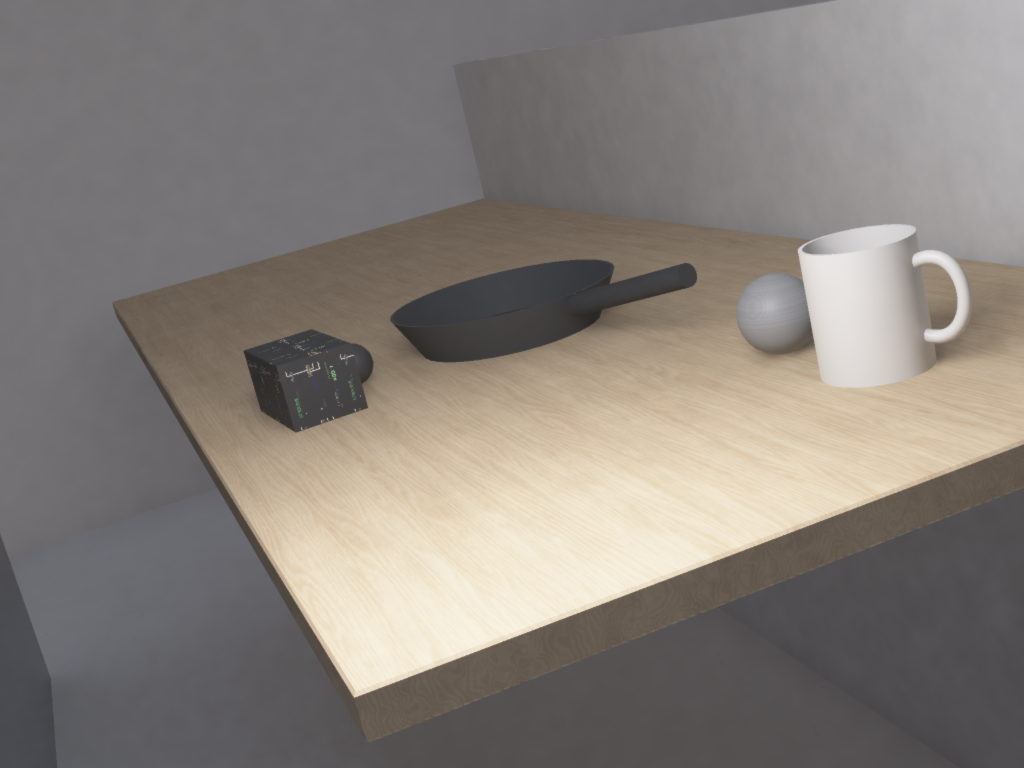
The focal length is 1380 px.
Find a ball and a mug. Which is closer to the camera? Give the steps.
Ball: pixel (774, 314), depth ≈ 109.8 cm
Mug: pixel (875, 304), depth ≈ 98.2 cm
Depths: 98.2 < 109.8
Answer: mug
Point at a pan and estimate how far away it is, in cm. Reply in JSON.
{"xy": [520, 296], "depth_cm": 153.9}
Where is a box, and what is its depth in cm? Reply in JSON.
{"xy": [306, 379], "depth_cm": 125.2}
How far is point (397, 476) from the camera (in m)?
1.057
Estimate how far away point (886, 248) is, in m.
0.973
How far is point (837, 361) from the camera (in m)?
1.009
